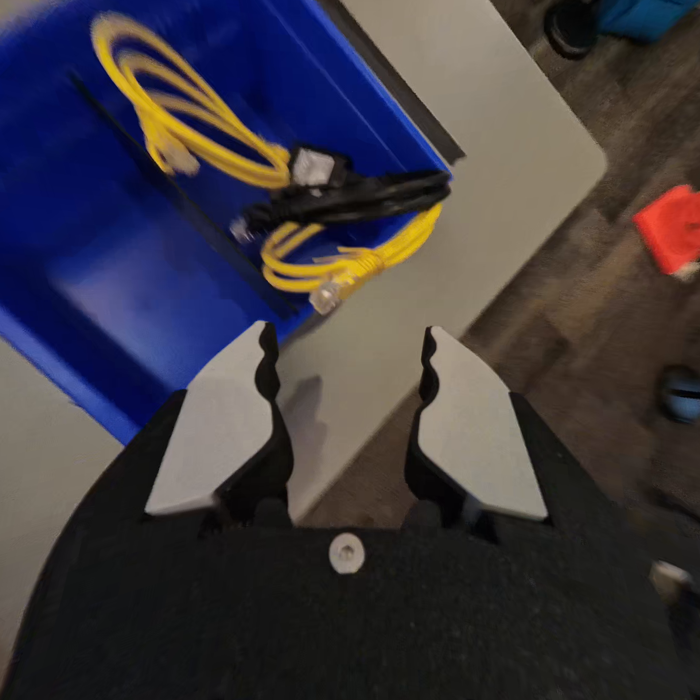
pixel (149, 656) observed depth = 4 centimetres
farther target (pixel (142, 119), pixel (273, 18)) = Pixel (273, 18)
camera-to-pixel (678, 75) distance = 133 centimetres
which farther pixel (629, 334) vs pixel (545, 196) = Pixel (629, 334)
